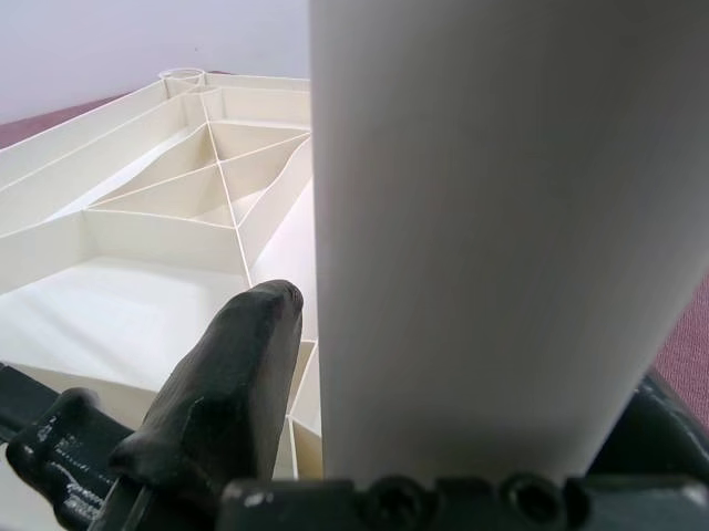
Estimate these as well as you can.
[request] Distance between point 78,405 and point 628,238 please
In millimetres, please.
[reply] It comes to 79 mm.
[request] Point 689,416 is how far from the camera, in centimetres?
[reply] 6.4 cm or so.
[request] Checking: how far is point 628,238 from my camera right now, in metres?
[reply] 0.049 m.
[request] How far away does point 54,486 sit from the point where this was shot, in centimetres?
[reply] Maybe 6.2 cm.
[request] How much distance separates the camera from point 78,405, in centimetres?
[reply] 6.8 cm.
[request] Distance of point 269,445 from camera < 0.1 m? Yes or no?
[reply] Yes
